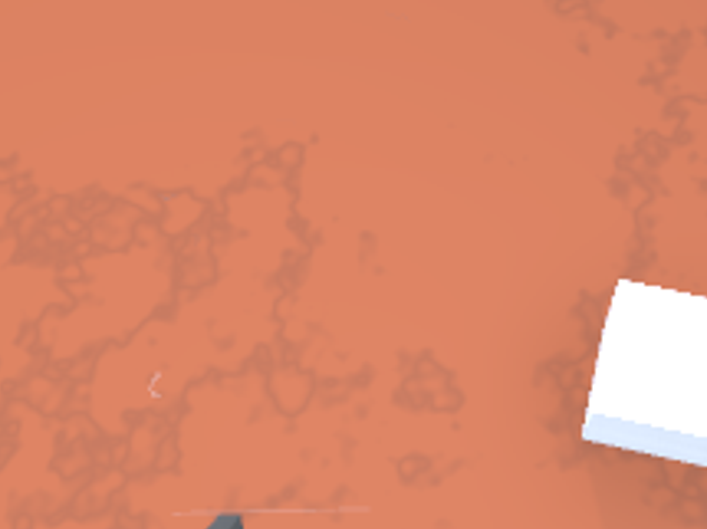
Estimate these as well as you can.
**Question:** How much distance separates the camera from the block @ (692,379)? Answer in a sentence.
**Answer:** Measured from the camera, the block @ (692,379) is 21.6 centimeters away.

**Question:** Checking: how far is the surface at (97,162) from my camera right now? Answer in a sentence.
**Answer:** The distance from the camera to the surface at (97,162) is 33.1 centimeters.

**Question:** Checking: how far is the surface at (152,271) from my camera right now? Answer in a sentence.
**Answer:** The surface at (152,271) appears at a camera distance of 31.3 centimeters.

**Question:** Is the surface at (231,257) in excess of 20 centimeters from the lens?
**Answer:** Yes

